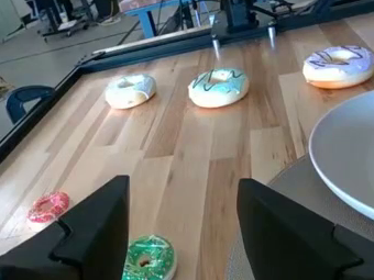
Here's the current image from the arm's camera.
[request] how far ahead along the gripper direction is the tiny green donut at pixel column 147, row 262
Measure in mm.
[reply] Approximately 123 millimeters.
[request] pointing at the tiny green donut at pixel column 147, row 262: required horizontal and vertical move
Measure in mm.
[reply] 19 millimeters to the left, 127 millimeters down.
